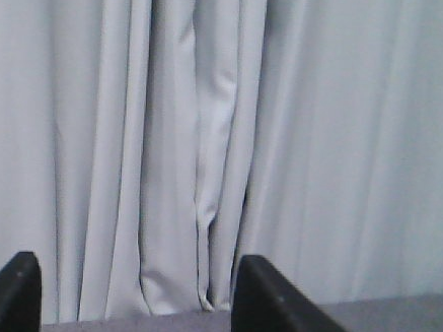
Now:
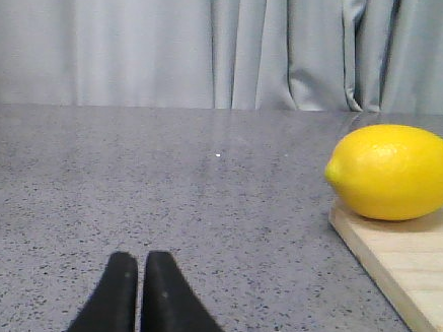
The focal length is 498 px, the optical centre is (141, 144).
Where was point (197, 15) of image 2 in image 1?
[39, 220]
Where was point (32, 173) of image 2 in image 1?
out of view
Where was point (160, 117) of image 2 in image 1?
out of view
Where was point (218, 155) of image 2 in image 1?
out of view
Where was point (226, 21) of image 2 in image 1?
[73, 223]
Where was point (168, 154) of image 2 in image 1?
out of view
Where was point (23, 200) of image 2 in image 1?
out of view
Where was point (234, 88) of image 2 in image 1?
[82, 297]
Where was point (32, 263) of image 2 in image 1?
out of view
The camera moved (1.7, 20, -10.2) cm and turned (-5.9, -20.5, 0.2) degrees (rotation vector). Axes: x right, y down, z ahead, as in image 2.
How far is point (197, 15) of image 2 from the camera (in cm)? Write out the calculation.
Match in image 1: (39, 220)
Lens distortion: small
With the camera's turn undone = (39, 220) rotated by (5.9, 20.5, -0.2) degrees = (220, 167)
Shift in y = 167 - 15 = 152 px
Pixels from centre = 167 - 144 = 23 px
Depth = (focal length × move down - pixels from centre × move ahead) / shift = (498 × 20 - 23 × (-10.2)) / 152 = (9960 - (-234.6)) / 152 = 10194.6 / 152 = 67.1 cm
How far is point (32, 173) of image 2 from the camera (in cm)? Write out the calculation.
Match in image 1: out of view, so can't triangulate
Depth ≈ 46.8 cm
